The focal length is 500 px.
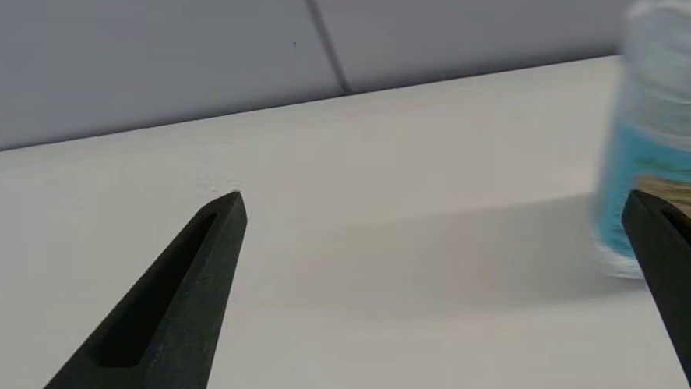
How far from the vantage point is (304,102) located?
15.38 inches

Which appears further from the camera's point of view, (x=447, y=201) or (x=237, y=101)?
(x=237, y=101)

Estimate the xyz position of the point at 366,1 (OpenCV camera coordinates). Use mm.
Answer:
(14, -118, 317)

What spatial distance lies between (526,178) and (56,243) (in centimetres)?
32.9

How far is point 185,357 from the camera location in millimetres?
84

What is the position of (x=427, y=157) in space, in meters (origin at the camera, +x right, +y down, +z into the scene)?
(0.054, -0.024, 0.327)

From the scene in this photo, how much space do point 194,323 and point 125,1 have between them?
301 millimetres

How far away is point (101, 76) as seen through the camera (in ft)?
1.262

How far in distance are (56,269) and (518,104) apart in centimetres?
33.5

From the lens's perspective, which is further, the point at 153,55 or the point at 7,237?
the point at 7,237

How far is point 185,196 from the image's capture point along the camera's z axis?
1.215ft

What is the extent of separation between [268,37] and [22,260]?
236 mm

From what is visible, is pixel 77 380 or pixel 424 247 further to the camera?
pixel 424 247

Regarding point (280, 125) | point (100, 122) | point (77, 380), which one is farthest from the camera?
point (100, 122)

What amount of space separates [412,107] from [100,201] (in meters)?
0.240

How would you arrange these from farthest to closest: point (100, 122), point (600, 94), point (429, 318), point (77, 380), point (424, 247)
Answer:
point (100, 122) > point (600, 94) > point (424, 247) > point (429, 318) > point (77, 380)

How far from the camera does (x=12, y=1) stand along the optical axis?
0.340 meters

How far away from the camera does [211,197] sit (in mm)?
362

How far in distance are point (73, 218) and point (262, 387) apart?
0.213m

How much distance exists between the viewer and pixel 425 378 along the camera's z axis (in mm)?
246

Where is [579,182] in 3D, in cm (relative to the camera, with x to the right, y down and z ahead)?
(13.8, -0.7, 28.3)

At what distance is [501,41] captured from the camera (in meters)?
0.332

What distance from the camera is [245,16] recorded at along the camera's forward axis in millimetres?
334
